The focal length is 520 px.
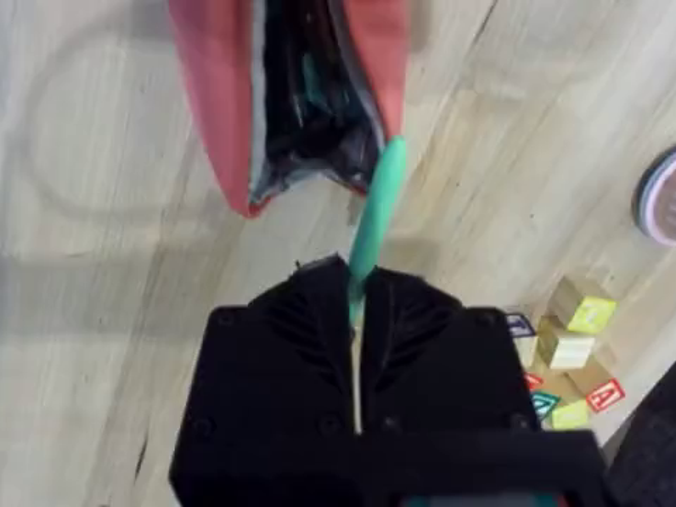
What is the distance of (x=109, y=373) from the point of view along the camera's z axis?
1.239 ft

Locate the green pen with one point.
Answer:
(373, 217)

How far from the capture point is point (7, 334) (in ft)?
1.148

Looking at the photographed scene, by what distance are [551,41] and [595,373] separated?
0.902ft

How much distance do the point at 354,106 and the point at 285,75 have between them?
37 millimetres

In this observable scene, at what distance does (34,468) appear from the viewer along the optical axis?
41.2 cm

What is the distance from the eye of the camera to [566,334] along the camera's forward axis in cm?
38.6

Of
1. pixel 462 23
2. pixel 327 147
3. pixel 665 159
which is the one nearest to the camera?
pixel 327 147

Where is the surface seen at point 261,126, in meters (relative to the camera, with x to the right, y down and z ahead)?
(-0.034, -0.056, 0.227)

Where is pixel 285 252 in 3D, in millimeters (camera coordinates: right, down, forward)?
(-35, -1, 348)

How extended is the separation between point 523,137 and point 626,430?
1990 mm

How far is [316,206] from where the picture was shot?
1.095ft

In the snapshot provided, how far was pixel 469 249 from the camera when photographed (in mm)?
367

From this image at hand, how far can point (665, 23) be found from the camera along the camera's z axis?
0.305 metres

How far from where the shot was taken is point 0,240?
31.7cm

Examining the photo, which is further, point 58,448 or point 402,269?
point 58,448

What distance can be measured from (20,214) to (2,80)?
7.8 centimetres

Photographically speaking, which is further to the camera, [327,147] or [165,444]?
[165,444]
